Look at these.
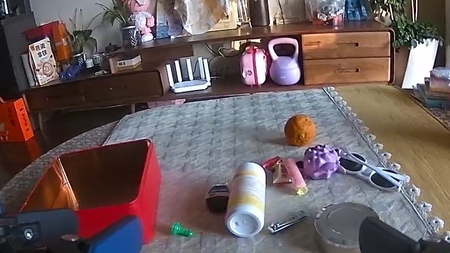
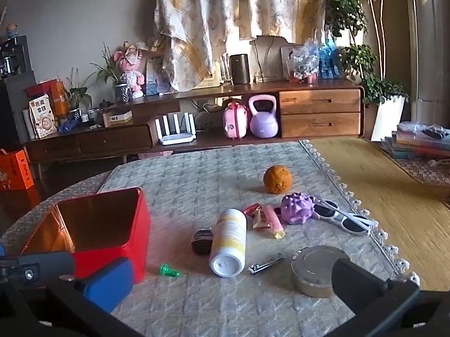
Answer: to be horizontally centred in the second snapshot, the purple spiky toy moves left.
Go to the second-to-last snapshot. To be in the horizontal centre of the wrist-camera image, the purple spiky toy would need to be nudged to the left.
